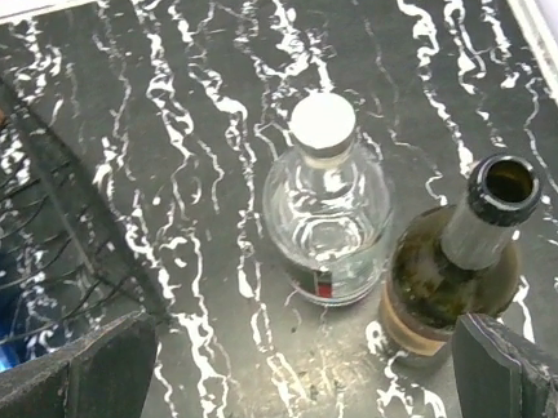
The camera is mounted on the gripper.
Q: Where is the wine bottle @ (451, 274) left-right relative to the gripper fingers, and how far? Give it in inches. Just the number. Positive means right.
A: 2.7
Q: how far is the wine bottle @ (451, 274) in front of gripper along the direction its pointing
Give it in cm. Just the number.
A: 9.5
